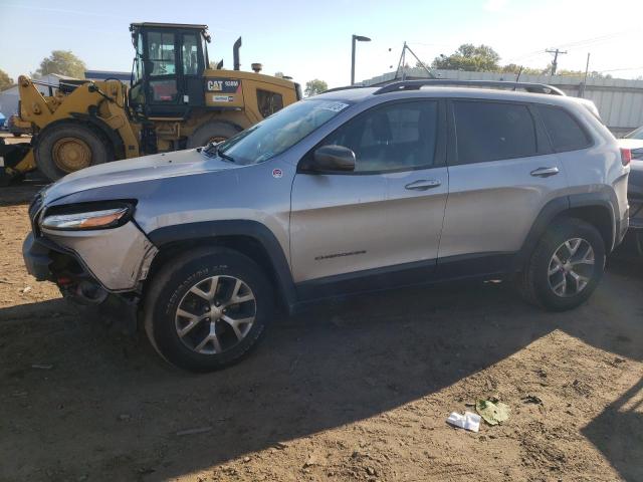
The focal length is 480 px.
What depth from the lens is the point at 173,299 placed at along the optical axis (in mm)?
3010

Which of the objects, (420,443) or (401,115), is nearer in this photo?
(420,443)

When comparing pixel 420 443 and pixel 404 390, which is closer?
pixel 420 443

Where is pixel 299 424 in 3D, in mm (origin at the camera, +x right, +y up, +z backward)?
(-125, -1062, -2793)

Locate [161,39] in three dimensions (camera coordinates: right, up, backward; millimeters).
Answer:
(-3115, 3915, -9375)

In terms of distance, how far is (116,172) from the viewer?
134 inches

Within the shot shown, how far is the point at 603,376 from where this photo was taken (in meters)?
3.40

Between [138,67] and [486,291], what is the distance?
8181 millimetres

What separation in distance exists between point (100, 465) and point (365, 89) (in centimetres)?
316

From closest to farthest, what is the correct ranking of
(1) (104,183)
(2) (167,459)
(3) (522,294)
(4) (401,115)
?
(2) (167,459)
(1) (104,183)
(4) (401,115)
(3) (522,294)

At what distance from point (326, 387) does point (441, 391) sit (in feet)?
2.48

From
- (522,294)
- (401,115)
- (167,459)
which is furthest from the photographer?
(522,294)

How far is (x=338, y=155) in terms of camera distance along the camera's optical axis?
3.17 m

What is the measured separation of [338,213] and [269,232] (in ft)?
1.66

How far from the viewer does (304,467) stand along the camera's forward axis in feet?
8.04

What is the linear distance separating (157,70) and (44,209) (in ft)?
24.4

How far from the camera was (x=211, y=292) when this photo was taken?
10.2 ft

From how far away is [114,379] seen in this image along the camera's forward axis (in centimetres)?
319

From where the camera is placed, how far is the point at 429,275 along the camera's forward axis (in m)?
3.81

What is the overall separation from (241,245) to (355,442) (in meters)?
1.45

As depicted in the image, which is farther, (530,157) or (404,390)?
(530,157)

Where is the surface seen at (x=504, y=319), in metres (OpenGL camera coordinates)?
(1.61, -0.69, -4.24)

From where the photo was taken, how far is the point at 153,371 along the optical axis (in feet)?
10.8
